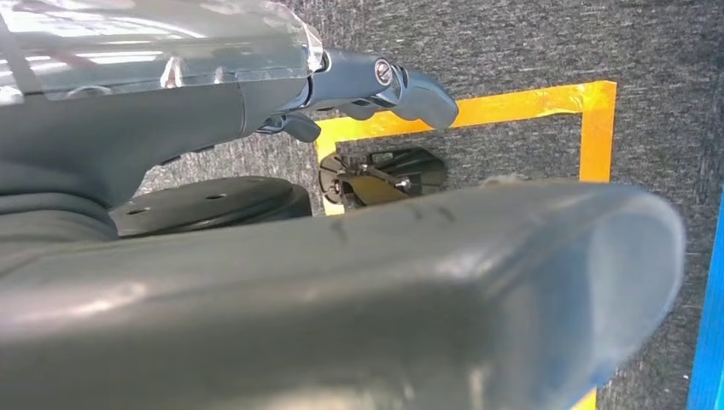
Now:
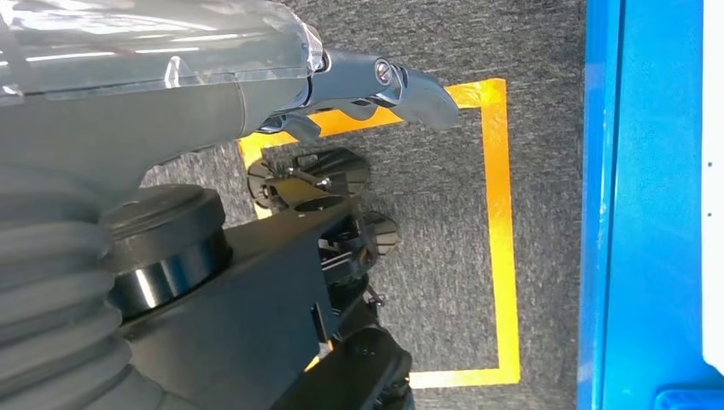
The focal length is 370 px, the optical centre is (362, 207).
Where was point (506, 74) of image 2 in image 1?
[618, 77]
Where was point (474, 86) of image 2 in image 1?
[577, 89]
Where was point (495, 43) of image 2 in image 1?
[609, 41]
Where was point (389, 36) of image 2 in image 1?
[484, 30]
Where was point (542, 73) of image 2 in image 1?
[665, 77]
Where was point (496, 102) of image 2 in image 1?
[602, 108]
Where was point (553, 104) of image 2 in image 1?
[675, 114]
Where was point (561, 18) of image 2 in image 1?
[699, 11]
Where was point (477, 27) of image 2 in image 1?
[589, 22]
